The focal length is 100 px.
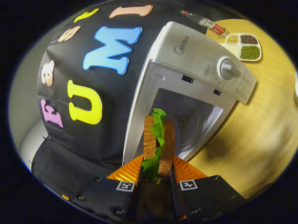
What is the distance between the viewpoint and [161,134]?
113 mm

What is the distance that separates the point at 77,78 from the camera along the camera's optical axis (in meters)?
0.487

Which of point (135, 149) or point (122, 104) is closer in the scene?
point (135, 149)

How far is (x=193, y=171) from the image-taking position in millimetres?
81

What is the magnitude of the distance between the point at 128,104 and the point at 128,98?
41 millimetres

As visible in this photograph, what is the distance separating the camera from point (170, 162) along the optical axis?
10.1cm

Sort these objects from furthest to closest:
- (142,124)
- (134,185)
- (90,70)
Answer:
(90,70) > (142,124) > (134,185)

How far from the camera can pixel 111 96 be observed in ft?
1.882

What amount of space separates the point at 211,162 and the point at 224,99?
226 mm

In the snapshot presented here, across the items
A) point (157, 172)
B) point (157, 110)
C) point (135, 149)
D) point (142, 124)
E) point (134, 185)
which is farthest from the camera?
point (135, 149)

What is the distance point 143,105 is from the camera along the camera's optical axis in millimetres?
164

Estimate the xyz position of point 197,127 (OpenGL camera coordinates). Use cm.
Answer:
(15.2, -5.5, -28.3)

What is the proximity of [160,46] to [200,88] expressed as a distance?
0.338ft

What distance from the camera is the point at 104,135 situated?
68.4cm

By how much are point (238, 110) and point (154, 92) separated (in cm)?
23.8

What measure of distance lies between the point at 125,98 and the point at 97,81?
0.692 feet

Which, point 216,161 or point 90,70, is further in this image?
point 90,70

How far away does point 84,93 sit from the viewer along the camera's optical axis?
1.765 feet

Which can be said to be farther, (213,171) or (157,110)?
(213,171)

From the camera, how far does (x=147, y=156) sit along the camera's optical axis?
107mm

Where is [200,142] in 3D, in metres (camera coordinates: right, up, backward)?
(0.157, -0.107, -0.262)

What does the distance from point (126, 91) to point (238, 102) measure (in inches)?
21.46

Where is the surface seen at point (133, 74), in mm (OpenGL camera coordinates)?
(-91, 238, -511)
